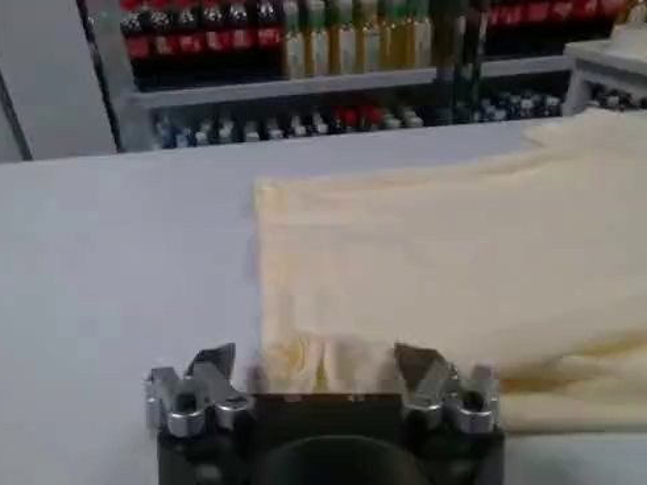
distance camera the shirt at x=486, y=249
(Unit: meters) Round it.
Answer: 0.33 meters
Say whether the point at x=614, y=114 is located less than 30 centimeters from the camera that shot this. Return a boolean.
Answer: false
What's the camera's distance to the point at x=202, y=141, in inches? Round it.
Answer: 50 inches
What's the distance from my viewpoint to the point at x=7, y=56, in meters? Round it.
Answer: 1.58 meters
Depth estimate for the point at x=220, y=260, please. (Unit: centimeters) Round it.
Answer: 33 centimeters
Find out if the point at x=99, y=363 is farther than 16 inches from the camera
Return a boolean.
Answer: false
